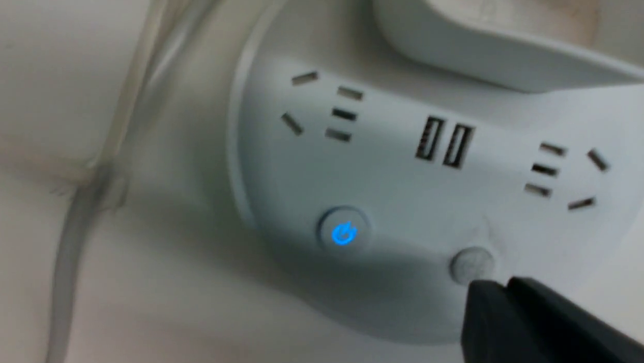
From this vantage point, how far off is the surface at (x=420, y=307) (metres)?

0.169

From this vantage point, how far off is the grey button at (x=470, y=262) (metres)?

0.163

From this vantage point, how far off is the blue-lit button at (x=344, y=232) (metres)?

0.160

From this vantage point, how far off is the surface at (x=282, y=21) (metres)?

0.155

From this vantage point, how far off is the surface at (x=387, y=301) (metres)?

0.169

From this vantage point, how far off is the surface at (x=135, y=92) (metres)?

0.155

